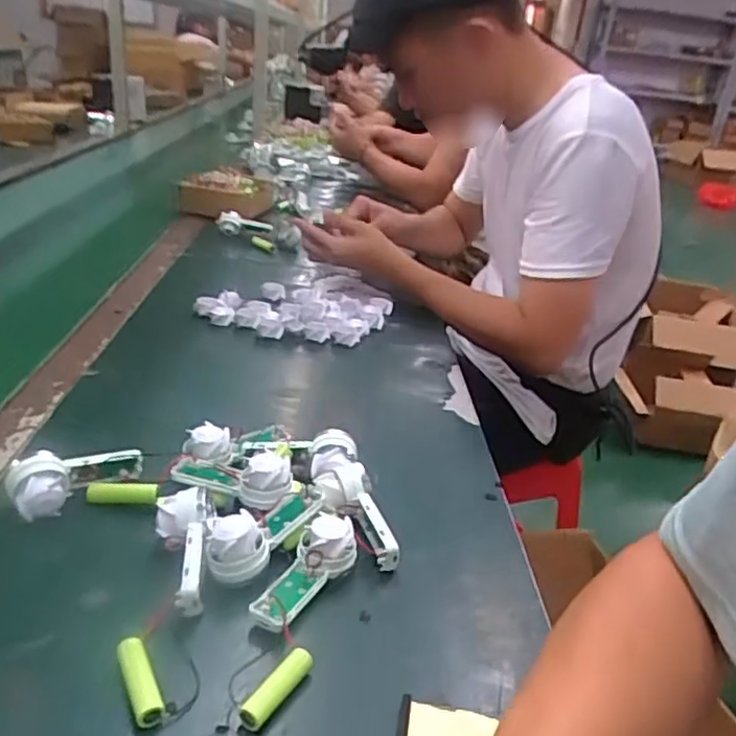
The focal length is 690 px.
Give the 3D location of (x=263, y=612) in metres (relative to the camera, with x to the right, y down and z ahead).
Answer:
(-0.063, 0.149, 0.420)

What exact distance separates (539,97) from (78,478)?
788 millimetres

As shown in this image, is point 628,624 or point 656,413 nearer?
point 628,624

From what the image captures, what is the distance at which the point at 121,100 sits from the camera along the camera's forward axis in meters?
1.837

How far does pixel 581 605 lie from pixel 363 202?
2.553 ft

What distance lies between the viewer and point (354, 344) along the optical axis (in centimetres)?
81.1

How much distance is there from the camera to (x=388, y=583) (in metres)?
0.472

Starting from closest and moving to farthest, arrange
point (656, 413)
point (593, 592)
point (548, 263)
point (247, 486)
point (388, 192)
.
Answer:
point (593, 592), point (247, 486), point (548, 263), point (388, 192), point (656, 413)

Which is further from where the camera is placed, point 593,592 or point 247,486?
point 247,486

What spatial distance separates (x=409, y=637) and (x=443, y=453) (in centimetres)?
22.7

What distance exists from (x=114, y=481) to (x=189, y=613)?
14.0 cm

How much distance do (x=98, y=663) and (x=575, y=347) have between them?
0.750 meters

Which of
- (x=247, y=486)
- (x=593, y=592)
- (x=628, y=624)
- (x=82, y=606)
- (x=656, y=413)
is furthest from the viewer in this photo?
(x=656, y=413)

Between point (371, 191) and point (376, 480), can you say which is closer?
point (376, 480)

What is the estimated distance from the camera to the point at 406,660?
415mm

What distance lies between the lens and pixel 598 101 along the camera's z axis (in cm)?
83.7

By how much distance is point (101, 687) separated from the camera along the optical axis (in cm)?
37.1

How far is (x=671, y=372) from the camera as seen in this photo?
1.995 m

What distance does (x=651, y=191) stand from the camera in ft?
2.959

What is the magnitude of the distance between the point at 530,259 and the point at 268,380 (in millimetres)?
371

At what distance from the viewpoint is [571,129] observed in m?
0.849

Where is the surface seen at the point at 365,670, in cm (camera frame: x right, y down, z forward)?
(-0.2, 17.8, 40.5)

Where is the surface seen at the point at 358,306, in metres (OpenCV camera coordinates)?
(-0.013, -0.078, 0.883)
